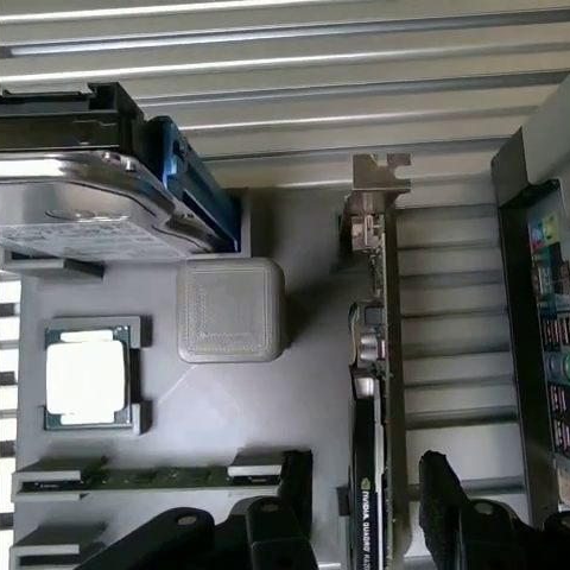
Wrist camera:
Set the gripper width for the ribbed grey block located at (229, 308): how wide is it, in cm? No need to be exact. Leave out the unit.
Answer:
3
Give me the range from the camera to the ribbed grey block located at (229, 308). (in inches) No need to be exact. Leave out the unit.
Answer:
5
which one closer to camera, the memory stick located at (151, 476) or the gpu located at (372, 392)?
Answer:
gpu
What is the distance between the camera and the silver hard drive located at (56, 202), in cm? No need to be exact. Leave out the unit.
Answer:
15
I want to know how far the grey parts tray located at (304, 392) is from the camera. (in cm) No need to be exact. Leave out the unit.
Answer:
26
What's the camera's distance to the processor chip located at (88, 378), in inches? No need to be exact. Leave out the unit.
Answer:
10
